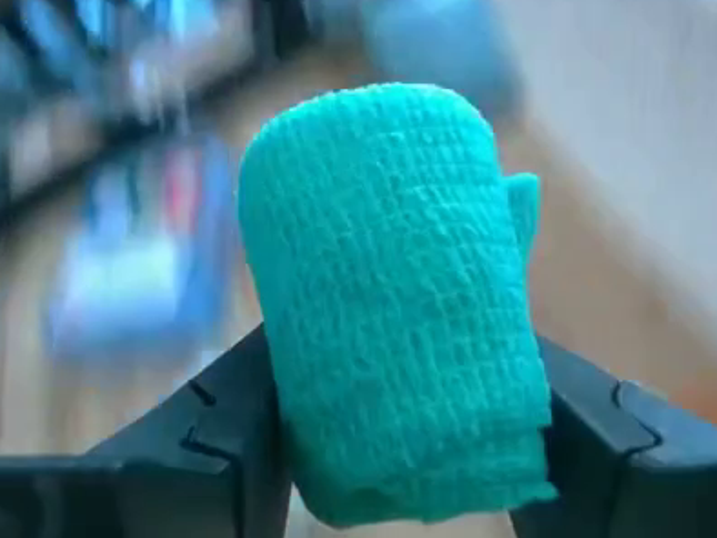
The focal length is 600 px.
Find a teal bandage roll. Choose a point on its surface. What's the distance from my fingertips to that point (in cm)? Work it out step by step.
Where the fingertips would meet: at (401, 342), depth: about 10.9 cm
Teal bandage roll: at (392, 295), depth: about 7.1 cm
Forward = object depth - fingertip depth = 7.1 - 10.9 = -3.8 cm
Right of the fingertips: about -0.5 cm
Down from the fingertips: about -1.2 cm
Straight-line distance = sqrt(forward^2 + right^2 + down^2) = sqrt((-3.8)^2 + (-0.5)^2 + (-1.2)^2) = 4.0 cm
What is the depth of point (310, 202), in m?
0.074
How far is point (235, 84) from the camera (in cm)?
56.3
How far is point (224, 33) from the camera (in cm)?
60.4
